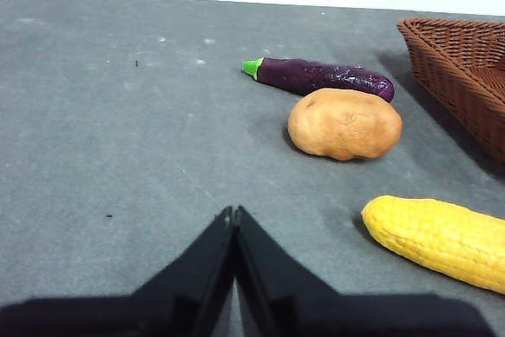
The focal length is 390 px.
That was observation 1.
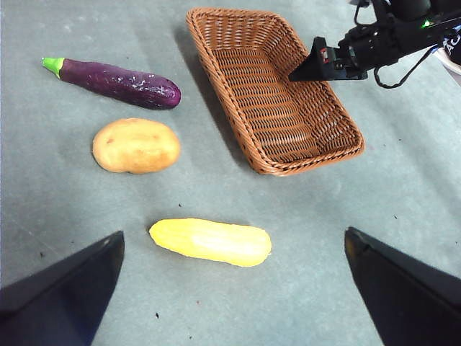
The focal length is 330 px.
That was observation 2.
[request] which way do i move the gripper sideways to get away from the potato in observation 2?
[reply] right
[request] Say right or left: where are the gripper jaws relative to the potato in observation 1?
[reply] left
